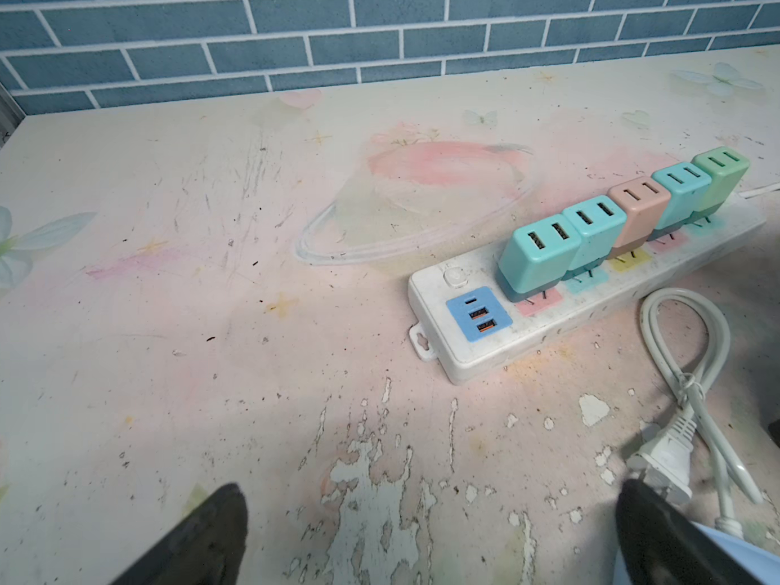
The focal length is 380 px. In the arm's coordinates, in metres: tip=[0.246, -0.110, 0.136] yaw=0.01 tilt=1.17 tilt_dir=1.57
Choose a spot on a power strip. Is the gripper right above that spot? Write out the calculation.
Power strip: pixel (574, 322)
Spot straight below the gripper: (413, 564)
Error right in the image ~ 0.110 m
Error up in the image ~ 0.129 m
Image right, in the arm's axes = (cos(yaw), sin(yaw)) = (cos(0.01), sin(0.01)) = (1.000, 0.010)
Image up, in the arm's axes = (-sin(yaw), cos(yaw)) = (-0.010, 1.000)
Move = error right * image right + error up * image up = 0.110 * (1.000, 0.010) + 0.129 * (-0.010, 1.000) = (0.109, 0.130) m
Goal = tip + move = (0.246, -0.110) + (0.109, 0.130) = (0.355, 0.020) m
Length of the move = sqrt(0.109**2 + 0.130**2) = 0.170 m
Lined up (within 0.02 m)? 0.170 >= 0.02, so no
